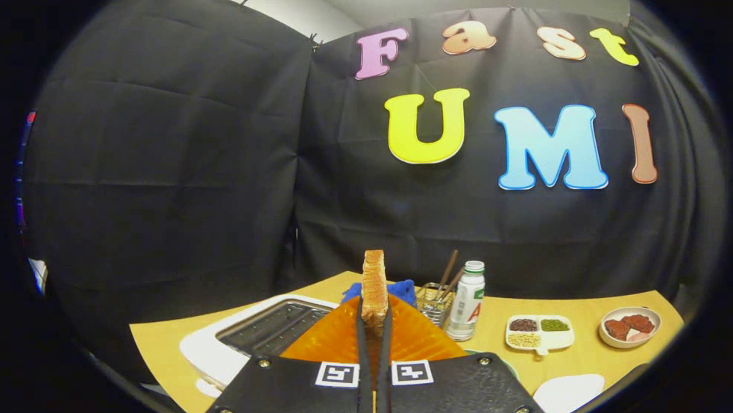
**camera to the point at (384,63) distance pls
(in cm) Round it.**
Around 89 cm

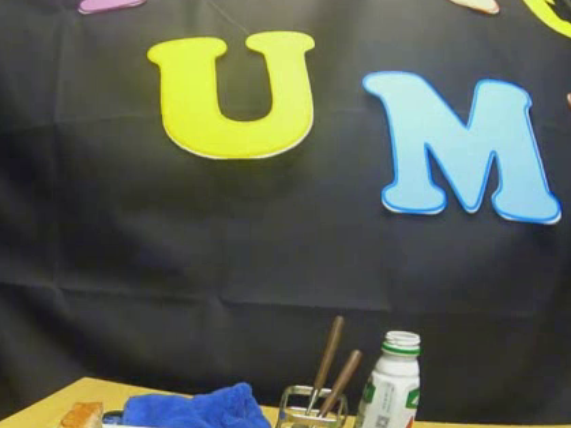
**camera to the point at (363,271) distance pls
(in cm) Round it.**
Around 75 cm

